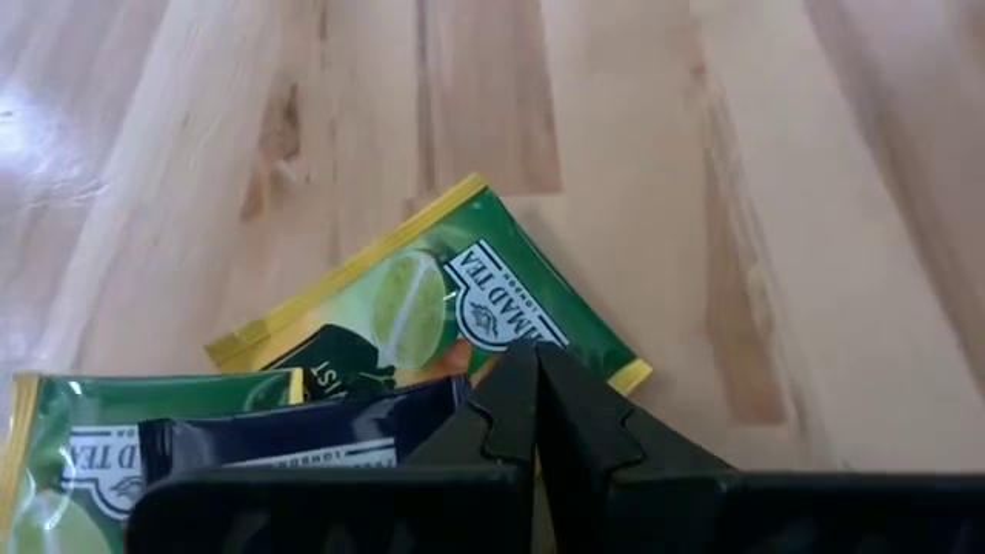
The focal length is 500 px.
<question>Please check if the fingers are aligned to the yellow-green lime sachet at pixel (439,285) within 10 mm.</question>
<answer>No.</answer>
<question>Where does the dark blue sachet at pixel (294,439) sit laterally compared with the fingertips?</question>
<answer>4.7 cm to the left to line up with the dark blue sachet at pixel (294,439).</answer>
